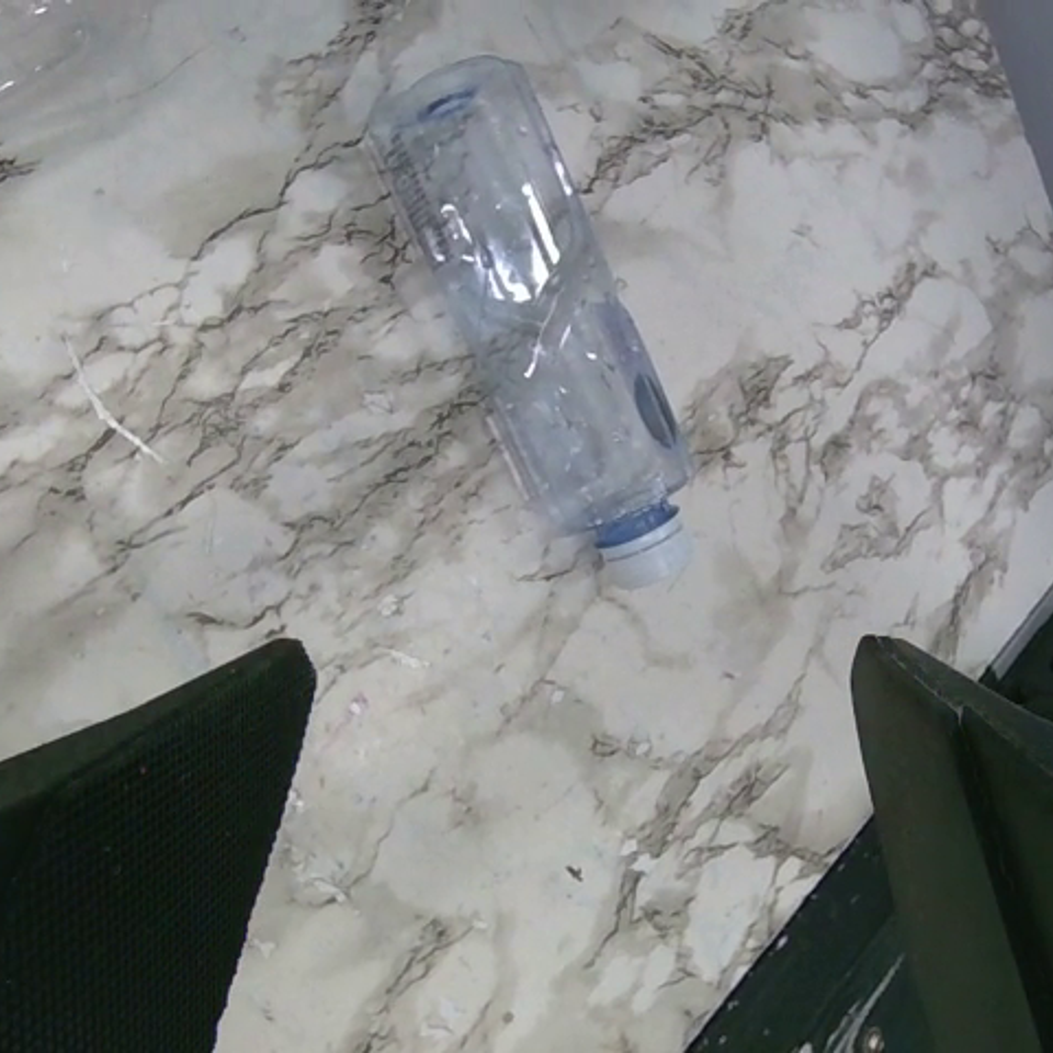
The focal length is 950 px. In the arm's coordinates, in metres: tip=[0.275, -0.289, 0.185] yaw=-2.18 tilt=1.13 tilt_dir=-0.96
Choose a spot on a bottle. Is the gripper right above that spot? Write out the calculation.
Bottle: at (457, 137)
Where the gripper would land: (251, 665)
Error right in the image ≈ 0.044 m
Error up in the image ≈ 0.168 m
Image right, in the arm's axes = (cos(yaw), sin(yaw)) = (cos(-2.18), sin(-2.18)) = (-0.572, -0.820)
Image up, in the arm's axes = (-sin(yaw), cos(yaw)) = (0.820, -0.572)
Move = error right × image right + error up × image up = 0.044 × (-0.572, -0.820) + 0.168 × (0.820, -0.572) = (0.113, -0.132) m
Target = tip + move = (0.275, -0.289) + (0.113, -0.132) = (0.388, -0.421) m
Distance to move = √(0.113² + (-0.132)²) = 0.174 m
Lined up (within 0.02 m)? 0.174 ≥ 0.02, so no
